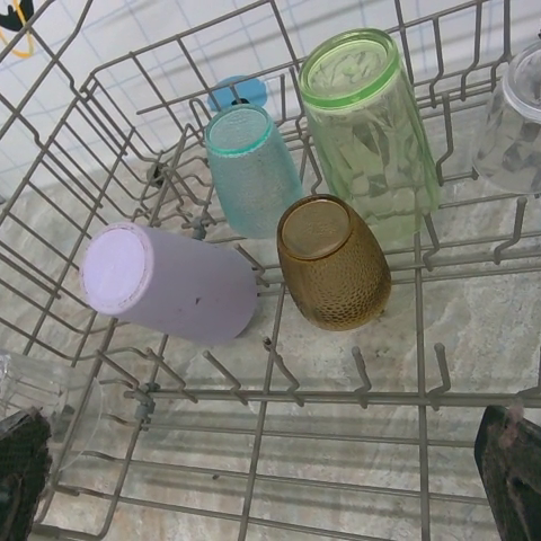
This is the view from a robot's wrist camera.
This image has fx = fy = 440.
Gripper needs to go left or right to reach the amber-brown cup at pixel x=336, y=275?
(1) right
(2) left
(1)

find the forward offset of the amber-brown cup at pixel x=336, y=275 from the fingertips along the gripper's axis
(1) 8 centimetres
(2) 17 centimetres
(2)

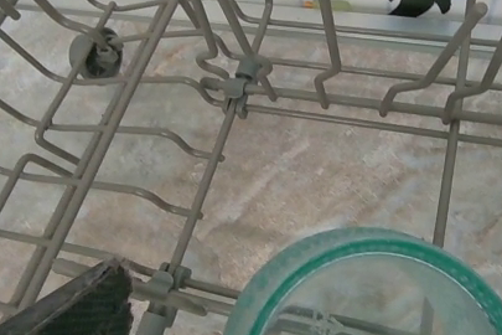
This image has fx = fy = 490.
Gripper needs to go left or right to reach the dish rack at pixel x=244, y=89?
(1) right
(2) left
(2)

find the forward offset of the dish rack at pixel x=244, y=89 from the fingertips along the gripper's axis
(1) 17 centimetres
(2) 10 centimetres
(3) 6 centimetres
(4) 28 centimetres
(1)

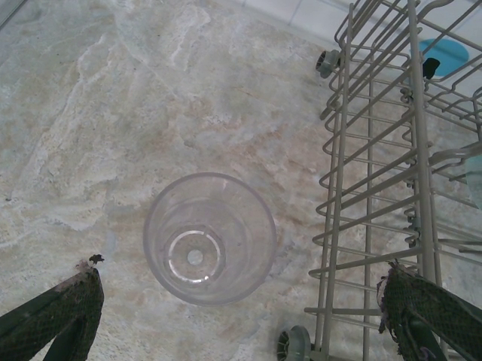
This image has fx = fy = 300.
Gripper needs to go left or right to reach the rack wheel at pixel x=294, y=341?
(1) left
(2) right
(2)

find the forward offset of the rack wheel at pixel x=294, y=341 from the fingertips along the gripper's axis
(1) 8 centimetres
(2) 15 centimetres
(1)

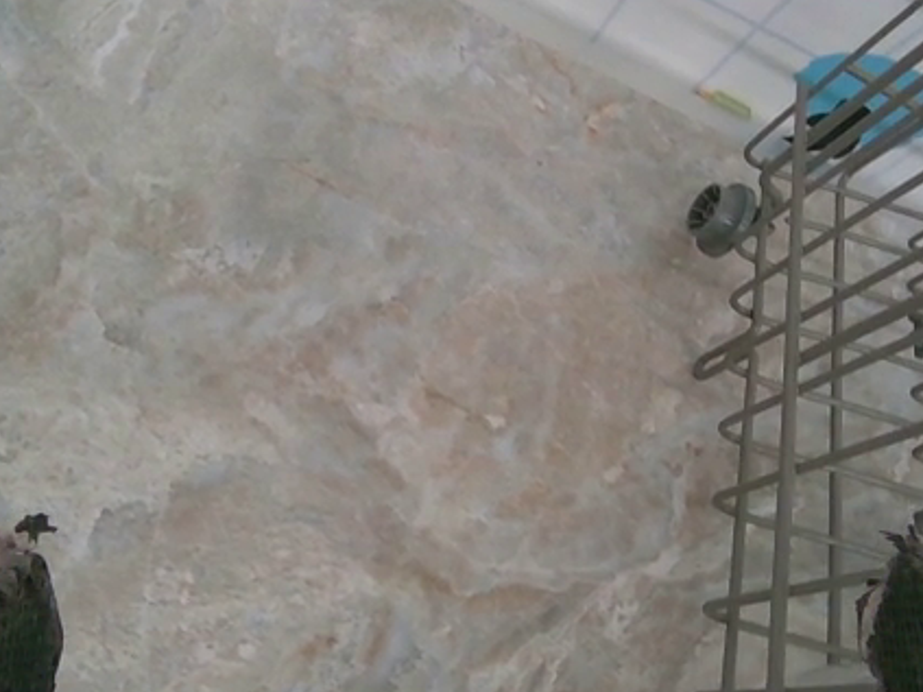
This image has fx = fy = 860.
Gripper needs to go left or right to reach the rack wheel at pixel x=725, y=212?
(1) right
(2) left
(1)

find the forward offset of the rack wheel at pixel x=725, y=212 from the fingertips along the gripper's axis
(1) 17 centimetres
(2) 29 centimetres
(2)

